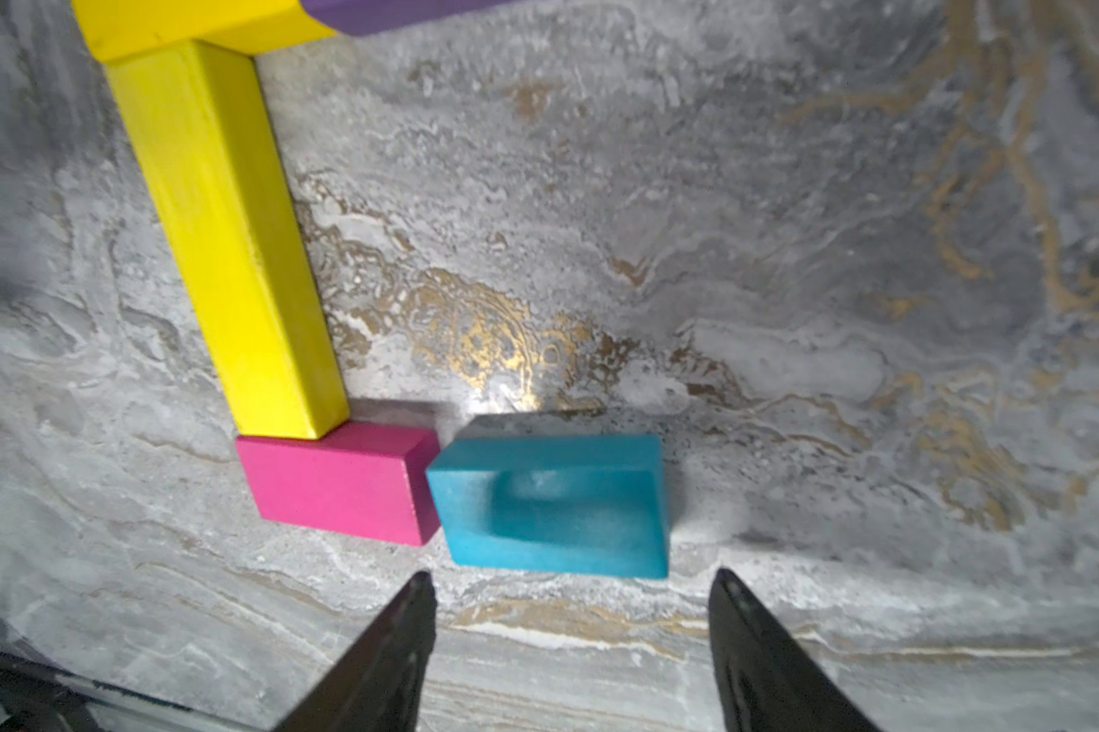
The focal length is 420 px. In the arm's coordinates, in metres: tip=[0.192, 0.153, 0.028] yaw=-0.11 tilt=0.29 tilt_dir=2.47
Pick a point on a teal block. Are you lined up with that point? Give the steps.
Teal block: at (553, 503)
Going straight down, the gripper lands at: (586, 568)
Offset right in the image ≈ -0.009 m
Offset up in the image ≈ 0.016 m
Image right, in the arm's axes = (cos(yaw), sin(yaw)) = (cos(-0.11), sin(-0.11)) = (0.994, -0.110)
Image up, in the arm's axes = (-sin(yaw), cos(yaw)) = (0.110, 0.994)
Move = offset right × image right + offset up × image up = -0.009 × (0.994, -0.110) + 0.016 × (0.110, 0.994) = (-0.007, 0.017) m
Goal = tip + move = (0.192, 0.153) + (-0.007, 0.017) = (0.185, 0.170) m
Length of the move = √((-0.007)² + 0.017²) = 0.018 m
Lined up (within 0.02 m)? 0.018 < 0.02, so yes
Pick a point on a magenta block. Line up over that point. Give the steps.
Magenta block: at (335, 480)
Going straight down, the gripper lands at: (586, 568)
Offset right in the image ≈ -0.075 m
Offset up in the image ≈ 0.009 m
Image right, in the arm's axes = (cos(yaw), sin(yaw)) = (cos(-0.11), sin(-0.11)) = (0.994, -0.110)
Image up, in the arm's axes = (-sin(yaw), cos(yaw)) = (0.110, 0.994)
Move = offset right × image right + offset up × image up = -0.075 × (0.994, -0.110) + 0.009 × (0.110, 0.994) = (-0.074, 0.017) m
Goal = tip + move = (0.192, 0.153) + (-0.074, 0.017) = (0.118, 0.170) m
Length of the move = √((-0.074)² + 0.017²) = 0.076 m
Already lined up (within 0.02 m)? 0.076 ≥ 0.02, so no
